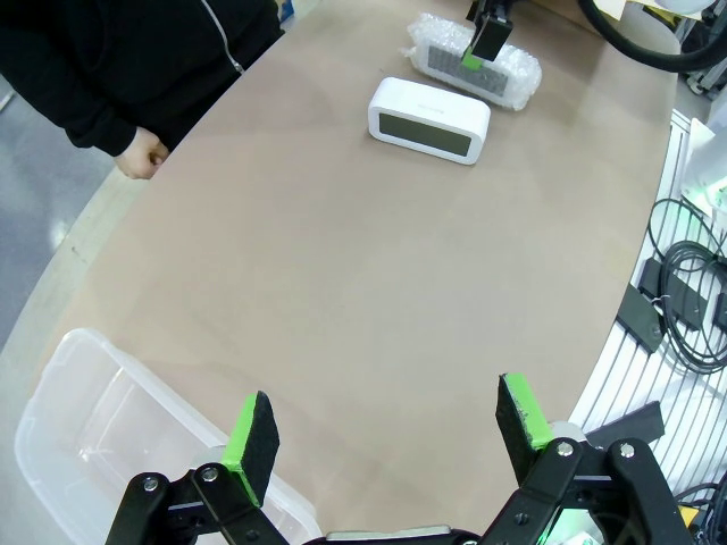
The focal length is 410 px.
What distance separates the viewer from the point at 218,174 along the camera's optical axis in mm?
496

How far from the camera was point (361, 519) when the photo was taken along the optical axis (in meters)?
0.38

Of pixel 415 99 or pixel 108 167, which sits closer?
pixel 415 99

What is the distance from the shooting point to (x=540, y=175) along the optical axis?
472 millimetres

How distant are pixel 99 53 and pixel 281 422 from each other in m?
0.54

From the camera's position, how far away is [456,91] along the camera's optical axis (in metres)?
0.51

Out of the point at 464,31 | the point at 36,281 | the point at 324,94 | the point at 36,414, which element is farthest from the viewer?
the point at 36,281

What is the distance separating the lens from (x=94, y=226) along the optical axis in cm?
149.5

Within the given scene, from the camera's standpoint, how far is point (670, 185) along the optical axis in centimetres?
61.9

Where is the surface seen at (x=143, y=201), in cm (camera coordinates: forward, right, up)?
(49.3, -29.5, 10.3)

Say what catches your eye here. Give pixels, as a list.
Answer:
- clear bin [92, 421]

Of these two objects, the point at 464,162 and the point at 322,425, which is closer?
the point at 322,425

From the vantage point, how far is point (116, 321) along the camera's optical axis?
1.479ft

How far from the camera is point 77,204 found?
148.0cm

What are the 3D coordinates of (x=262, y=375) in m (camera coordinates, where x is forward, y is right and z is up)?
(0.428, -0.109, -0.105)

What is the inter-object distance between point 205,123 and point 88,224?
137.6 cm

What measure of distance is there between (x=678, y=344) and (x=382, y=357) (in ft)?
1.62

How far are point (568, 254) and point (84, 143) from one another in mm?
698
